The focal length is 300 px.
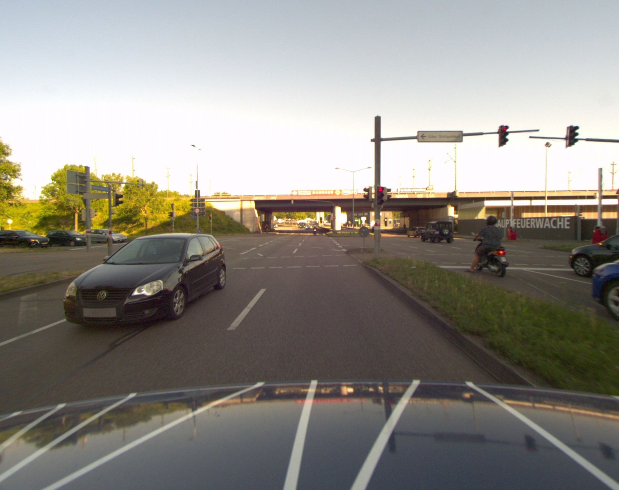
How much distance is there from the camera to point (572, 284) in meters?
7.92

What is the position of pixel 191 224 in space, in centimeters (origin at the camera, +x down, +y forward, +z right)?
(-345, 4920, -1901)

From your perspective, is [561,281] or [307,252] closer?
[561,281]

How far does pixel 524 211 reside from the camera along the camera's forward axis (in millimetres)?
42694

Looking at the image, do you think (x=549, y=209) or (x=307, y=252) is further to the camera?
(x=549, y=209)

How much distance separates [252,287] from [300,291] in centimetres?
148

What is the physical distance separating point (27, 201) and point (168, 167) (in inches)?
1080

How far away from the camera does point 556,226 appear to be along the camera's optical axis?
1163 inches

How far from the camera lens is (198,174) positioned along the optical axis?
32.8 m

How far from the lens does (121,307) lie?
4.63 metres

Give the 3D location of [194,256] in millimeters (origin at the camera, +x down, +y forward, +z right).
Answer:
(228, 6413, -2402)

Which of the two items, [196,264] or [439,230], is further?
[439,230]

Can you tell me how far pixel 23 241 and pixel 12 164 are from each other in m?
6.08

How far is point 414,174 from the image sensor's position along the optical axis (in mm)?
70608

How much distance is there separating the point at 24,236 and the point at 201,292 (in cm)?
2999

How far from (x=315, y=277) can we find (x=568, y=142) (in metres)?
12.9

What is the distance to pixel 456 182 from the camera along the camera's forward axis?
50.5 meters

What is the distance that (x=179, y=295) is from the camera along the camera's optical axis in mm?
5386

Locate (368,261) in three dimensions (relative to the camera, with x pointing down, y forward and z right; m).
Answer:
(0.69, 12.75, 2.52)

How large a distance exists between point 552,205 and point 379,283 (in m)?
47.6

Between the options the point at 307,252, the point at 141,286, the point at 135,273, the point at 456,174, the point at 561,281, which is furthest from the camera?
the point at 456,174

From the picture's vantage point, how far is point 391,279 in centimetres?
782

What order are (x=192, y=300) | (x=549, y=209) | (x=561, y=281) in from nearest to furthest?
(x=192, y=300) < (x=561, y=281) < (x=549, y=209)
